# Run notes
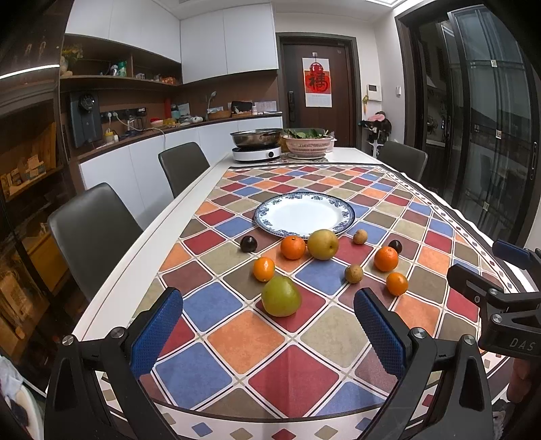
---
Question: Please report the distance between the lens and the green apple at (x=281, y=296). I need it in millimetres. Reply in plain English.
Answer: 219 mm, roughly.

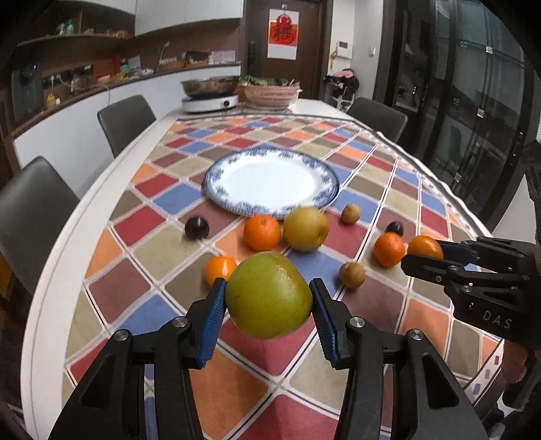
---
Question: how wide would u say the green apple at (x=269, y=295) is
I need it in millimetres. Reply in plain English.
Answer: Roughly 42 mm.

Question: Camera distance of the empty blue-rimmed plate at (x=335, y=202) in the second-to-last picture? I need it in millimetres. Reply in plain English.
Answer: Close to 481 mm.

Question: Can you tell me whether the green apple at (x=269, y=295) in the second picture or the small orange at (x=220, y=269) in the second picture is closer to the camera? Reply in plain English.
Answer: Should be the green apple.

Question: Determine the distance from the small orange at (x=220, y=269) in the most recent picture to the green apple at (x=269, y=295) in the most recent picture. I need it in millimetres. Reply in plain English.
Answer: Somewhere around 101 mm.

